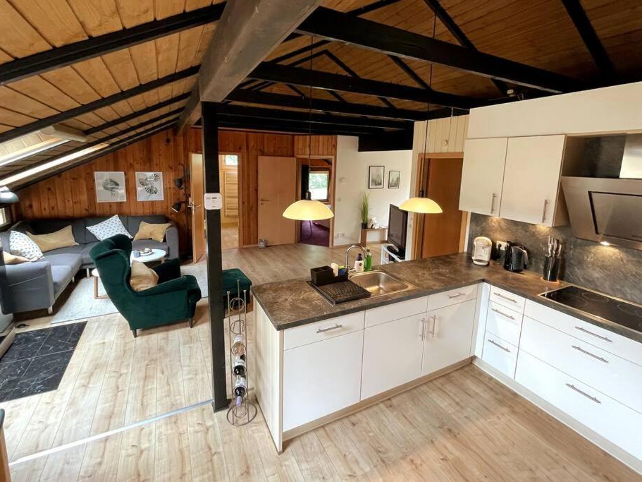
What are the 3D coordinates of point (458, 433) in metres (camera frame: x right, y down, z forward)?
(0.98, 1.36, 2.38)

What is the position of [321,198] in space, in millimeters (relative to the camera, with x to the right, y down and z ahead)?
(8, -1318, 10517)

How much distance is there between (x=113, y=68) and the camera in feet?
5.08

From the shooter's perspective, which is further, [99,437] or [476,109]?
[476,109]

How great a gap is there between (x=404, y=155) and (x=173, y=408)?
690cm

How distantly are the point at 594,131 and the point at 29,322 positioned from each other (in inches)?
221

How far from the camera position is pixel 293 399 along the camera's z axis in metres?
2.21

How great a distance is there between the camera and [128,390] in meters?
2.80

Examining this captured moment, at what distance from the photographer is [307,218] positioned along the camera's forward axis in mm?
2071

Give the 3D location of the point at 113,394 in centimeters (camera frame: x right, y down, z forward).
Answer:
(-169, 124, 275)

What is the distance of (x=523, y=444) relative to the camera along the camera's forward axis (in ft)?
7.50

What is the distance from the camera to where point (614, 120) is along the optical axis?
7.05 ft

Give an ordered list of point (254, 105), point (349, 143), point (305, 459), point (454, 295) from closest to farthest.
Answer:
point (305, 459), point (454, 295), point (254, 105), point (349, 143)

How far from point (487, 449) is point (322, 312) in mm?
1454

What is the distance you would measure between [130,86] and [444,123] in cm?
308

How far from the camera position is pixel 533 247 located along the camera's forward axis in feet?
10.1

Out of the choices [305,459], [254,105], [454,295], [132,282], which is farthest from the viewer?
[254,105]

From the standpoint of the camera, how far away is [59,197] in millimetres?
5770

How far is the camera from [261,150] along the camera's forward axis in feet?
23.6

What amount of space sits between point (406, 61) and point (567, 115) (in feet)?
5.84

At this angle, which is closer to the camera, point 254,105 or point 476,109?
point 476,109

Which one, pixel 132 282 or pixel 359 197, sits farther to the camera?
pixel 359 197

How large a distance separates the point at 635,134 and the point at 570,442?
210 cm
